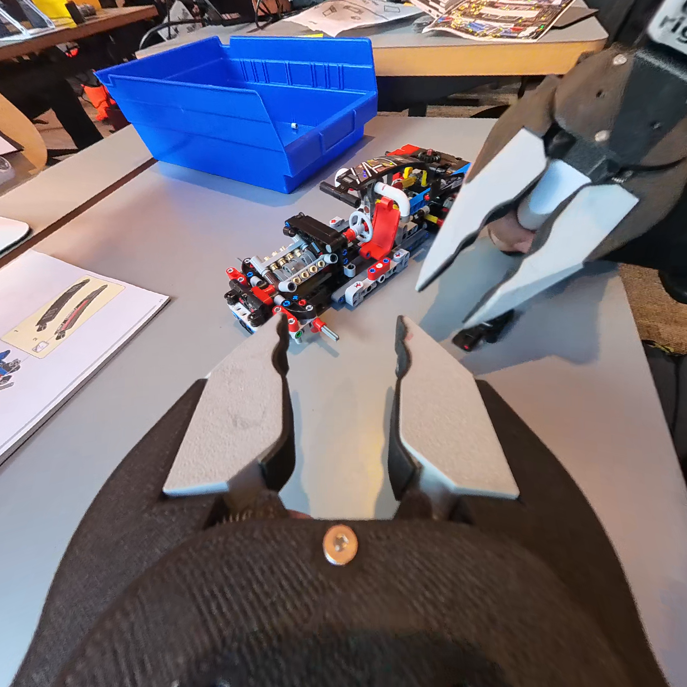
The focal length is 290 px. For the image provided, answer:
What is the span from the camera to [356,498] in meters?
0.156

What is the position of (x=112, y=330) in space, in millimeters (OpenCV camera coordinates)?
(-190, -11, 238)

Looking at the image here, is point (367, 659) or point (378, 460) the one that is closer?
point (367, 659)

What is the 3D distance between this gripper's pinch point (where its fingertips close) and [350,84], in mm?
427

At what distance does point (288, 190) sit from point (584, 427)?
1.184 ft

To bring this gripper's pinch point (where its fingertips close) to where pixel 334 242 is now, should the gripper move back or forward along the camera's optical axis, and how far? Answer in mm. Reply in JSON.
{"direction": "forward", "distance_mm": 52}

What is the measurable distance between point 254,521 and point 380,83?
0.611 metres

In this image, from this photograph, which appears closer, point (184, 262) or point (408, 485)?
point (408, 485)

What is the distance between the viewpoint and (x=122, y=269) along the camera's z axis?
29.0 centimetres

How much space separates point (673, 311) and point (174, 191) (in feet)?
5.085

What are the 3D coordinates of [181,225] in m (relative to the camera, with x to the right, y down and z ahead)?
(-0.185, -0.135, 0.330)

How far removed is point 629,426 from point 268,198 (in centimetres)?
38.7

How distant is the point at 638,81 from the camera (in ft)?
0.476

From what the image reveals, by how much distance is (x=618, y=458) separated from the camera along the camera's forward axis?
0.157m

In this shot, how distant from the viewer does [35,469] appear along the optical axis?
0.177m

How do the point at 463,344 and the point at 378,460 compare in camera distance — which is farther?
the point at 463,344

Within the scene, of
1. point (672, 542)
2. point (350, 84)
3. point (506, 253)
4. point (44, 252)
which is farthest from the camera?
point (350, 84)

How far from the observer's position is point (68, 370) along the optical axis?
0.216m

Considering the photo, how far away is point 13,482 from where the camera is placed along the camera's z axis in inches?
6.83

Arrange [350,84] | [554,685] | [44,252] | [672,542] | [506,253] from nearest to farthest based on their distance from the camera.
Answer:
[554,685]
[672,542]
[506,253]
[44,252]
[350,84]

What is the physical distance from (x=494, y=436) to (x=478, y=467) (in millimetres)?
12

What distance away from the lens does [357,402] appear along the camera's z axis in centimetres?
18.9

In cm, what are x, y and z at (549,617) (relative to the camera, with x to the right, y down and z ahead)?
(3.0, 4.0, 4.2)

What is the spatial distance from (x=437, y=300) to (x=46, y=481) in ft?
0.942

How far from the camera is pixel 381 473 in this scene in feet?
0.533

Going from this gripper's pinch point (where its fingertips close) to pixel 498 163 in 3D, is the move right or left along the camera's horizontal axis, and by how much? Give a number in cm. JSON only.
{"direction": "right", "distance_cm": 8.6}

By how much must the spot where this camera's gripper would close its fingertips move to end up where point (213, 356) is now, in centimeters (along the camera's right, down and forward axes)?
(-9.9, 2.5, 6.6)
